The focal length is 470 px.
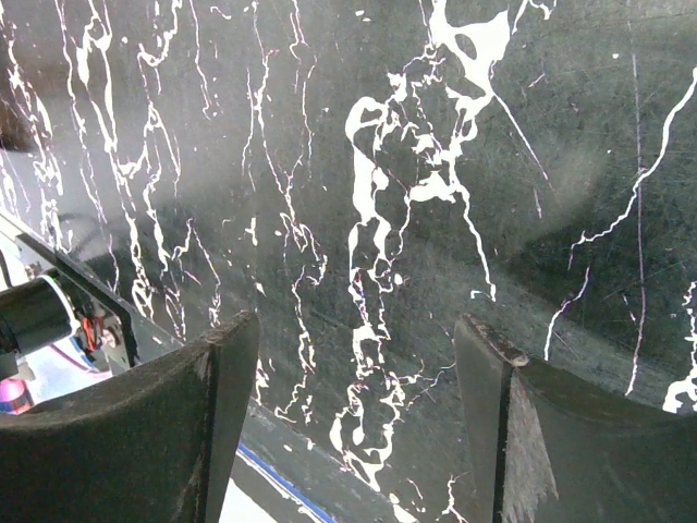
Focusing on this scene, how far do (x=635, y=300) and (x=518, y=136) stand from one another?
6.3cm

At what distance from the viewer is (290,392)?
293 mm

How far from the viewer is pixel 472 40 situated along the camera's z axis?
14.6 cm

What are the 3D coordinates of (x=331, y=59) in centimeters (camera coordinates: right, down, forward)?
(-0.6, -7.7, 18.2)

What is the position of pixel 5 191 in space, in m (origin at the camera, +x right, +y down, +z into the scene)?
(-0.339, -0.070, 0.488)

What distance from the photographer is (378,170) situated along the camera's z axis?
18.7 cm

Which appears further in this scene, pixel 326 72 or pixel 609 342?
pixel 326 72

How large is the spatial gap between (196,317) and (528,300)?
23.9 centimetres

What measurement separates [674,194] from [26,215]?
0.536 metres

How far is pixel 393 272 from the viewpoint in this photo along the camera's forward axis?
0.663 ft

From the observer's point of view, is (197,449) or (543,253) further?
(543,253)

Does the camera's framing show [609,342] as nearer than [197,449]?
No

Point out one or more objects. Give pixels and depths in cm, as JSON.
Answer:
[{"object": "black marble table", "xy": [526, 151], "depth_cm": 14.7}]

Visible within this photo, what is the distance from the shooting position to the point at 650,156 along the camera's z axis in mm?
126

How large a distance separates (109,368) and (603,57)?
1.665 ft

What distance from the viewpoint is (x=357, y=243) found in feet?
0.686

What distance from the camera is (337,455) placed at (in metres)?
0.287

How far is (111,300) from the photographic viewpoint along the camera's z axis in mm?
426
